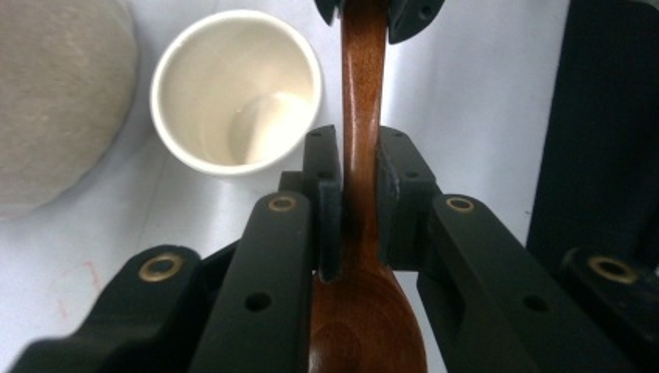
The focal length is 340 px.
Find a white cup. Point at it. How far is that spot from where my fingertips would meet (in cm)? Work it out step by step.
Where the fingertips would meet: at (344, 172), depth ≈ 10.8 cm
White cup: at (237, 89), depth ≈ 16.8 cm
Forward = object depth − fingertip depth = 16.8 − 10.8 = 6.0 cm
Right of the fingertips ≈ -5.1 cm
Down from the fingertips ≈ -4.4 cm
Straight-line distance = √(forward² + right² + down²) = √(6.0² + (-5.1)² + (-4.4)²) = 9.0 cm
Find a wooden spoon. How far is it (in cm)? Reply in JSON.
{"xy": [367, 339], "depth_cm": 9.6}
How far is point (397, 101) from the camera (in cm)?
18.8
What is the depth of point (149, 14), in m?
0.206
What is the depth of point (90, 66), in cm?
14.7
